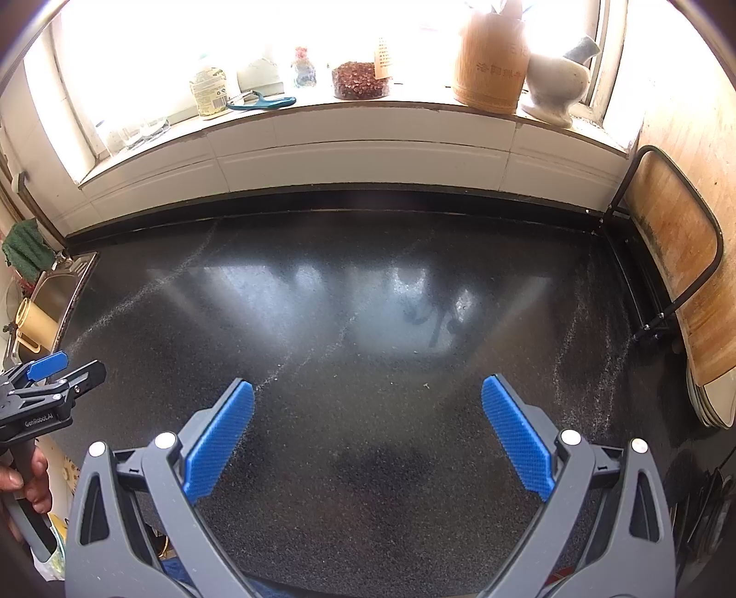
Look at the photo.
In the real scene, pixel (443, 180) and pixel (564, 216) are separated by 225 mm, point to point.
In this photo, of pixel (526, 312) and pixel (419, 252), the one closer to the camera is pixel (526, 312).
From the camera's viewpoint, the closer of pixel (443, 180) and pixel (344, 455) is pixel (344, 455).
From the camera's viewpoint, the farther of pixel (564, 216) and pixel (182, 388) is pixel (564, 216).
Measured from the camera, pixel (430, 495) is 227 mm away.
